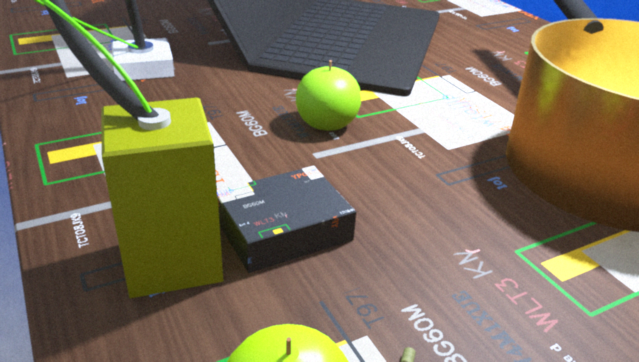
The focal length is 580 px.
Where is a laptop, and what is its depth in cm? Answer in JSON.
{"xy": [332, 34], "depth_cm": 79.9}
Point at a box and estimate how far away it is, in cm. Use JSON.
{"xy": [284, 217], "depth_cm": 42.9}
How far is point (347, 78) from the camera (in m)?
0.572
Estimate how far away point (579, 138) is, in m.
0.465
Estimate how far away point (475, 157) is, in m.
0.569
